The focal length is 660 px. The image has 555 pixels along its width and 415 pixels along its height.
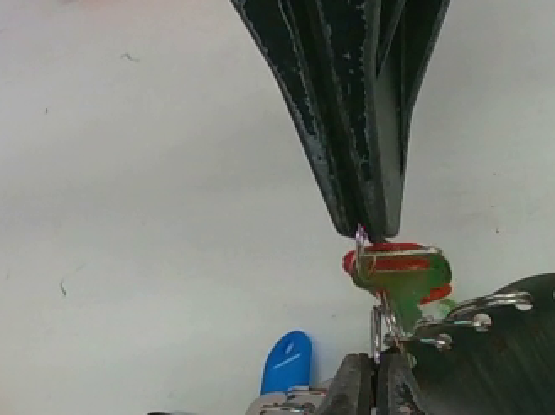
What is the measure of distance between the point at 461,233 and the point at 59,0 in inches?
13.17

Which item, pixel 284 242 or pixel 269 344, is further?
pixel 284 242

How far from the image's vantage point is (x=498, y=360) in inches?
5.26

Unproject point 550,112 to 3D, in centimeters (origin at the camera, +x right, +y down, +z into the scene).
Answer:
(9.7, -3.5, 22.7)

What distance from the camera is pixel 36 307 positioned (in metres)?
0.317

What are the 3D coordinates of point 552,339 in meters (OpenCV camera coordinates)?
(0.057, 0.027, 0.129)

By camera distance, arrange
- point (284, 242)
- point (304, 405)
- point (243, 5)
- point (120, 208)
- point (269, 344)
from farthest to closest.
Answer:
point (120, 208)
point (284, 242)
point (269, 344)
point (304, 405)
point (243, 5)

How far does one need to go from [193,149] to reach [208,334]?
0.096 meters

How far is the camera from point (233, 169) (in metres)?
0.296

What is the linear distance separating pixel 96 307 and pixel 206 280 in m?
0.057

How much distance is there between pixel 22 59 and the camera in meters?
0.440

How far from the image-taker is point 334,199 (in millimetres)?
138

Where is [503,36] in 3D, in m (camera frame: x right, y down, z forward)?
(0.089, -0.068, 0.256)

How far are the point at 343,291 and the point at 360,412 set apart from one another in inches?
5.25

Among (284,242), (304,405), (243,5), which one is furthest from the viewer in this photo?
(284,242)

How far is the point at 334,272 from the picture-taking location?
24.1 cm

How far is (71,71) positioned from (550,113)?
10.94 inches

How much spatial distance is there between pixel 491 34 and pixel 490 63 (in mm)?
14

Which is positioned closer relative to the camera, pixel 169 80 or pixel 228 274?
pixel 228 274

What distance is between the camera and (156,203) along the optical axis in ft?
1.020

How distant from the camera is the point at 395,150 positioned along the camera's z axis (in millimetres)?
140

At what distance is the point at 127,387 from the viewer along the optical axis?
26.5 cm
